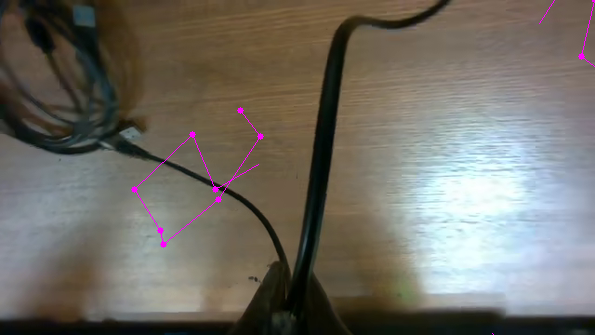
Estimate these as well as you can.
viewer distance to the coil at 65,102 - 24.2 cm.
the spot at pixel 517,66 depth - 20.1 cm.
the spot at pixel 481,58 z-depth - 20.1 cm.
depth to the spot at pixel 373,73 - 21.1 cm.
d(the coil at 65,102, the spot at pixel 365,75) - 23.8 cm.
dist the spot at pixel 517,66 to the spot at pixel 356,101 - 10.8 cm.
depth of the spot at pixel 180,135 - 24.5 cm.
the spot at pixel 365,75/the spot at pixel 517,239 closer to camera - The spot at pixel 365,75.
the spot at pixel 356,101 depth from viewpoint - 22.1 cm.
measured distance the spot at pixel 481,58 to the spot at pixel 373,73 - 7.1 cm.
